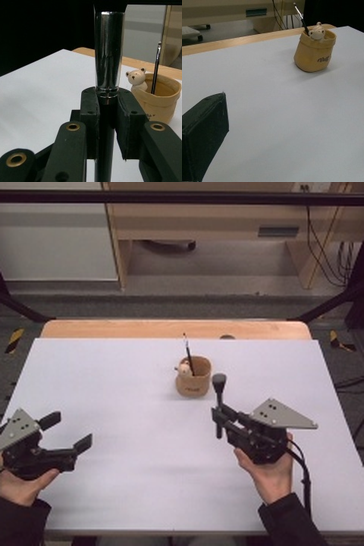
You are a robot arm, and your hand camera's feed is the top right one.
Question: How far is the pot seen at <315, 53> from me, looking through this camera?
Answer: 34.0 cm

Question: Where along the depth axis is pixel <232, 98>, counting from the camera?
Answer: 29.4 cm

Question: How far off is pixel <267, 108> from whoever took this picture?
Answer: 27.9 cm

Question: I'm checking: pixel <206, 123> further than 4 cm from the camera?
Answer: yes

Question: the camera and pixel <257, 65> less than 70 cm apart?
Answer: yes

